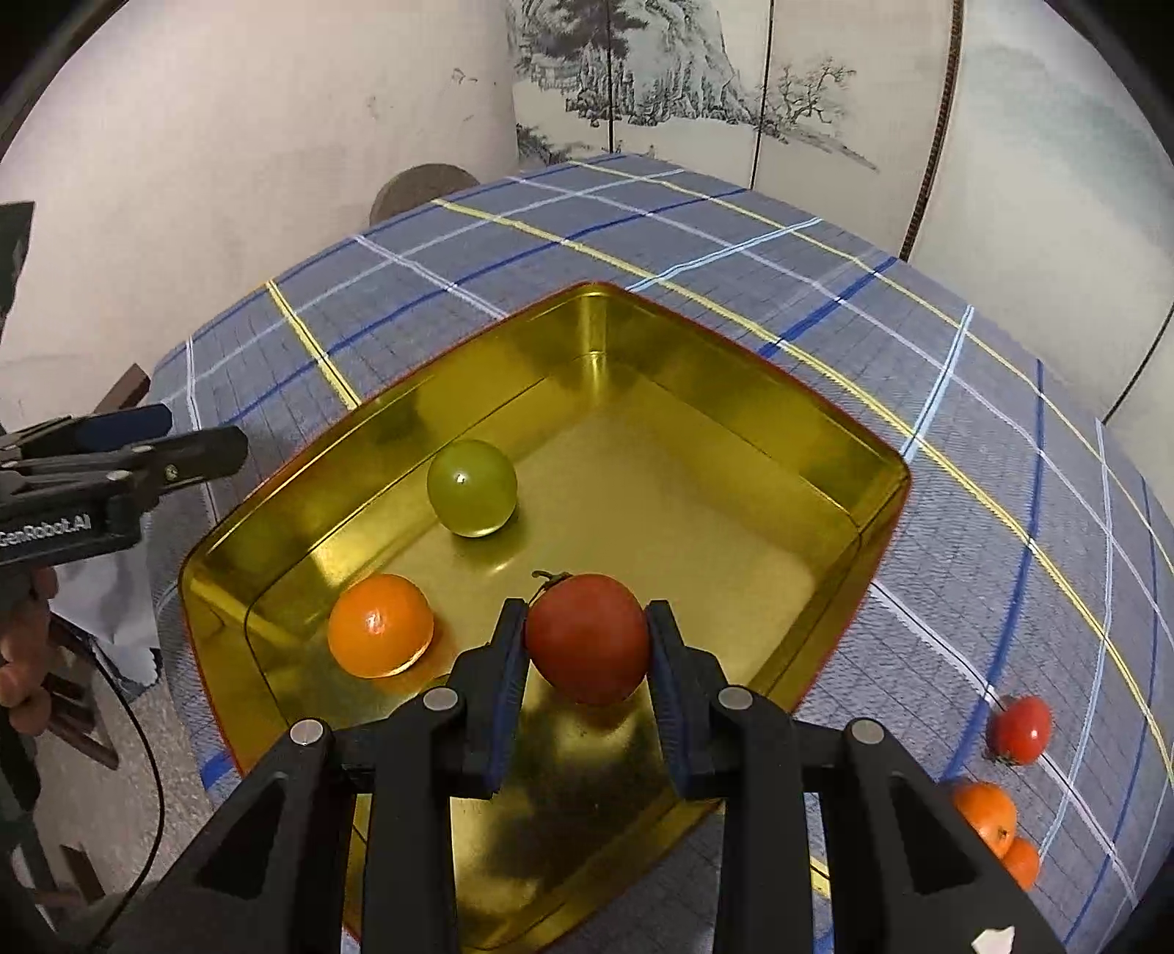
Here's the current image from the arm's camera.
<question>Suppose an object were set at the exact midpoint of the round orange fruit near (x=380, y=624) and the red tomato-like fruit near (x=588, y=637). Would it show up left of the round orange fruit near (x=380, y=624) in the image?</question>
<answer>no</answer>
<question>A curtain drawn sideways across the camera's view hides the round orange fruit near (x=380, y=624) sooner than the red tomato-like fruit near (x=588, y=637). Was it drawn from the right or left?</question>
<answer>left</answer>
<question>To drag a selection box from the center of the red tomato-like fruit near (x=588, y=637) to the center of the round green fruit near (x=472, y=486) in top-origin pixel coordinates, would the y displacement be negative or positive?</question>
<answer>negative</answer>
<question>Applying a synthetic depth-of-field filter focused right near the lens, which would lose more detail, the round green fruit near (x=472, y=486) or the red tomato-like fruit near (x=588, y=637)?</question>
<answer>the round green fruit</answer>
